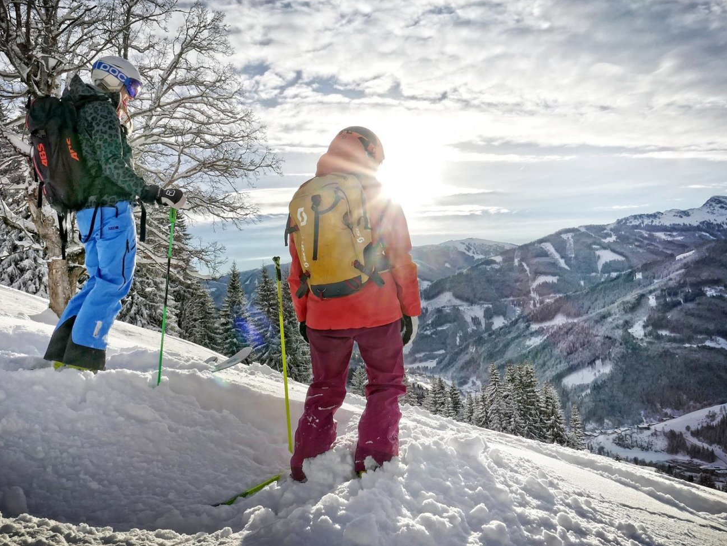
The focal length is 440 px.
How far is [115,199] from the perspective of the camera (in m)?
3.83

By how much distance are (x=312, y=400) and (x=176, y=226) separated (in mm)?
20415

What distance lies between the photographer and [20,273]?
21.4 meters

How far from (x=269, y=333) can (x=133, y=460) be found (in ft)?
87.7

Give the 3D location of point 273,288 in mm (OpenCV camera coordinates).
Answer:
(-6632, 1135, 31640)

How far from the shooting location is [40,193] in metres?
4.33

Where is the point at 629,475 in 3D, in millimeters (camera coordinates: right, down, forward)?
(3019, 2305, 5313)

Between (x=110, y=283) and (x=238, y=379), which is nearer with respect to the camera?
(x=110, y=283)

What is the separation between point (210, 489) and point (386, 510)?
1.30 m

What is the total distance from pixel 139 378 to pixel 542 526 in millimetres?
3381

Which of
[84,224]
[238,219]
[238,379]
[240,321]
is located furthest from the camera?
[240,321]

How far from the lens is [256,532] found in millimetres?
2337

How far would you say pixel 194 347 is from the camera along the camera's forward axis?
9416mm

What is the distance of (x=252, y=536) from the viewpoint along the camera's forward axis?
2295mm

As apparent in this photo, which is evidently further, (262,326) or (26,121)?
(262,326)

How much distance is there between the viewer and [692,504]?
454cm

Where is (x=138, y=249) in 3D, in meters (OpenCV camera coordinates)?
(-5.62, -0.58, 10.58)

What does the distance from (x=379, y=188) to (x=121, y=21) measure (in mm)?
9929

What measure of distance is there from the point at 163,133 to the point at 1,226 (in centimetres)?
1552

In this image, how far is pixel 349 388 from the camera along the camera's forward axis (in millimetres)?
39503

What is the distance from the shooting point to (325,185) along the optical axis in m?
3.36

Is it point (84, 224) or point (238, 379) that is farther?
point (238, 379)

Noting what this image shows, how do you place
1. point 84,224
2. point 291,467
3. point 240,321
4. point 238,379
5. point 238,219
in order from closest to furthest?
1. point 291,467
2. point 84,224
3. point 238,379
4. point 238,219
5. point 240,321
